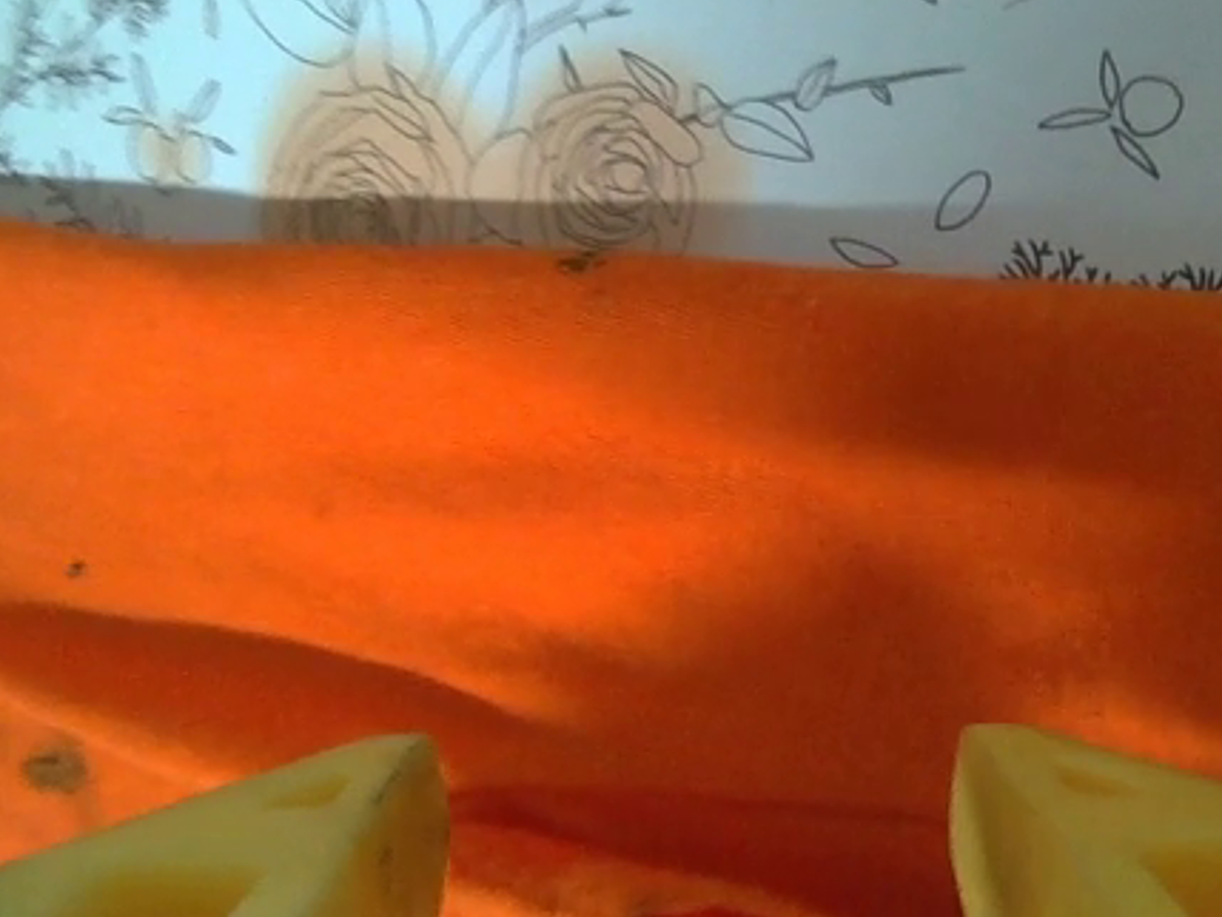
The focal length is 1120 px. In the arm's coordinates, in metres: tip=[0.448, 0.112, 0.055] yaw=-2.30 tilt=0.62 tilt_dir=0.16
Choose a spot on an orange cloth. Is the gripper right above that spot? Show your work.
Orange cloth: pixel (693, 542)
Where the gripper would land: (845, 662)
Error right in the image ~ -0.018 m
Error up in the image ~ 0.012 m
Image right, in the arm's axes = (cos(yaw), sin(yaw)) = (cos(-2.30), sin(-2.30)) = (-0.666, -0.746)
Image up, in the arm's axes = (-sin(yaw), cos(yaw)) = (0.746, -0.666)
Move = error right * image right + error up * image up = -0.018 * (-0.666, -0.746) + 0.012 * (0.746, -0.666) = (0.021, 0.005) m
Target = tip + move = (0.448, 0.112) + (0.021, 0.005) = (0.469, 0.117) m
Length of the move = sqrt(0.021**2 + 0.005**2) = 0.022 m
Lined up (within 0.02 m)? 0.022 >= 0.02, so no
